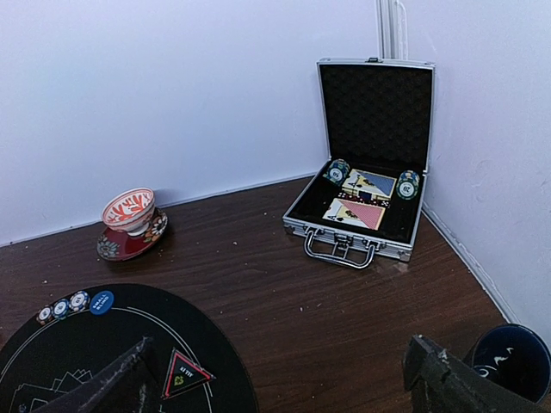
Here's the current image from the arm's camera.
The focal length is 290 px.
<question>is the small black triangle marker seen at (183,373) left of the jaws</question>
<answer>Yes.</answer>
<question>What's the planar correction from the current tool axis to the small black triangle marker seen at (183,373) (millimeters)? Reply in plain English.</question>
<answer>In the tool frame, pointing the fingers straight at the small black triangle marker seen at (183,373) calls for a shift of 114 mm to the left and 211 mm down.</answer>
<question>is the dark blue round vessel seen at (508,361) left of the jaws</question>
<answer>No.</answer>
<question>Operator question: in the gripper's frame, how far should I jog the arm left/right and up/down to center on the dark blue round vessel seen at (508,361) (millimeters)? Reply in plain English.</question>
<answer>The sideways and vertical offset from the gripper's axis to the dark blue round vessel seen at (508,361) is 234 mm to the right and 145 mm down.</answer>
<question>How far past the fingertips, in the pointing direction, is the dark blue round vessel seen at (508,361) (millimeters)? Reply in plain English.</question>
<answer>Along the tool axis, the dark blue round vessel seen at (508,361) sits beyond the tool tip by 61 mm.</answer>
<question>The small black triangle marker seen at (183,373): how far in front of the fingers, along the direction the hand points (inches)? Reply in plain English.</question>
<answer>Ignoring sideways offset, the small black triangle marker seen at (183,373) is ahead of the fingertips along the tool axis by 4.8 in.</answer>
